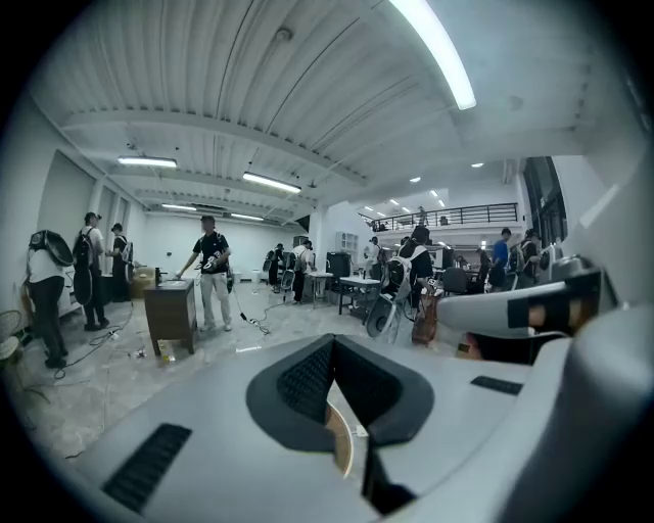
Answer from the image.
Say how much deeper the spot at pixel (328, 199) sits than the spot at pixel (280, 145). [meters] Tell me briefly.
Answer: My estimate is 2.15 m.
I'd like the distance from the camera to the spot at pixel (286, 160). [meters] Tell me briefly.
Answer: Depth: 2.47 m.
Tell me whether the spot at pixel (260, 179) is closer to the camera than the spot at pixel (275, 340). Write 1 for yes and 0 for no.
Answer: 0
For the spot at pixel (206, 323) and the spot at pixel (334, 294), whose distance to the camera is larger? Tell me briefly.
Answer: That's the spot at pixel (334, 294).
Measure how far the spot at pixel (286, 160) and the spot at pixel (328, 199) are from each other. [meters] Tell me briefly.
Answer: Just about 1.73 m.
